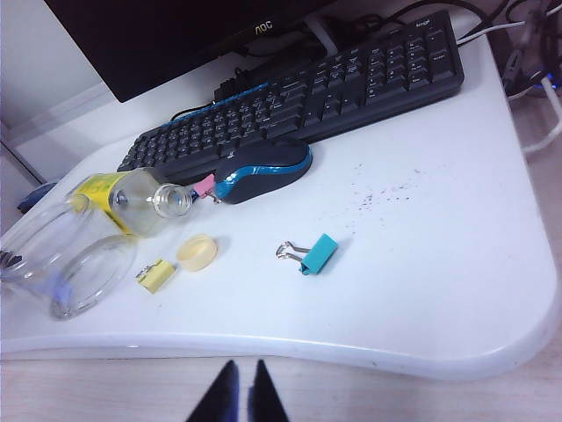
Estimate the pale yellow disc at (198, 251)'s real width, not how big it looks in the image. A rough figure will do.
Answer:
approx. 3 cm
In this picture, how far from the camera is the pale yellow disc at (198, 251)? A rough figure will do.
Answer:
approx. 32 cm
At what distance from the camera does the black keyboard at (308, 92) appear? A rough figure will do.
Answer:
approx. 43 cm
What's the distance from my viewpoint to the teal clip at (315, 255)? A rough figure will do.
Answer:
approx. 25 cm
